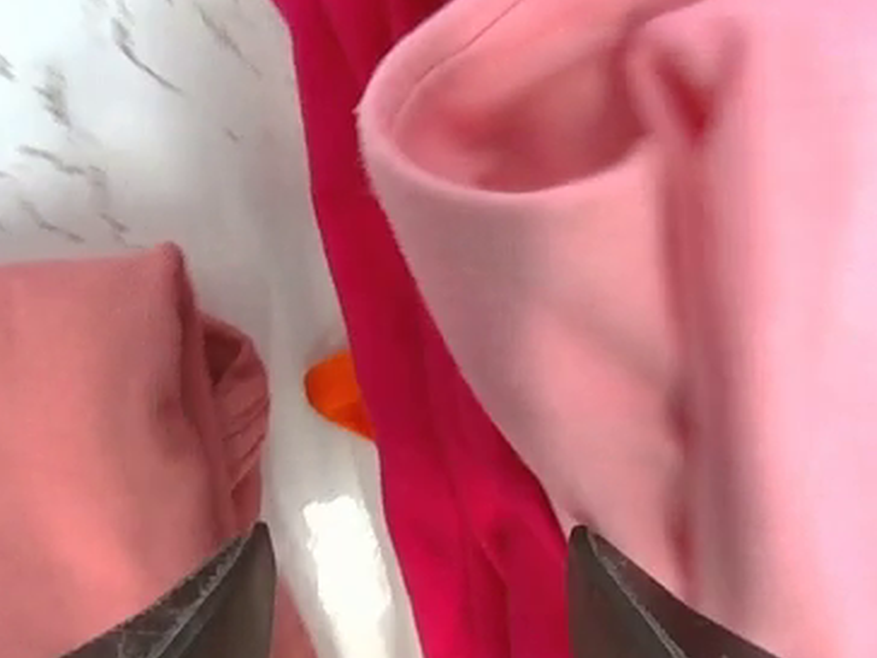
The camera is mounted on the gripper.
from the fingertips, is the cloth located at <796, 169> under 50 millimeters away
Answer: No.
